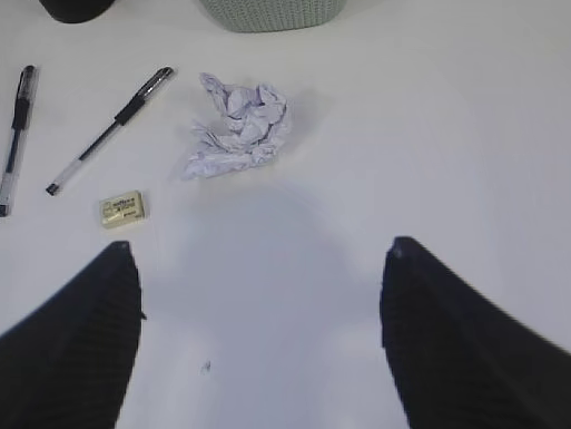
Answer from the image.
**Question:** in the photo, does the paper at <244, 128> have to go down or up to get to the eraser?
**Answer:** Down

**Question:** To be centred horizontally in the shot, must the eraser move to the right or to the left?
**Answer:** Right

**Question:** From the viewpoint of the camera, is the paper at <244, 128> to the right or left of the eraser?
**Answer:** Right

